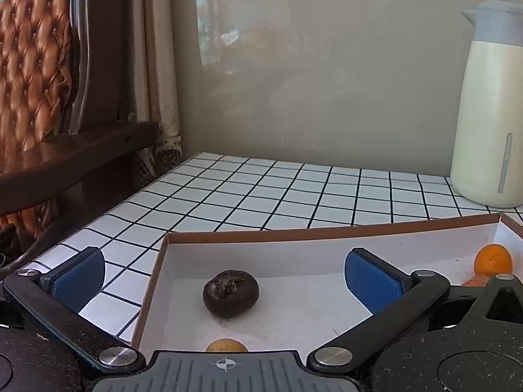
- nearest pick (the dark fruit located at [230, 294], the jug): the dark fruit
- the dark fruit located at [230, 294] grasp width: 1.7 in
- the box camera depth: 10.5 in
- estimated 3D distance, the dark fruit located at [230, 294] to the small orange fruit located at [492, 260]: 8.7 in
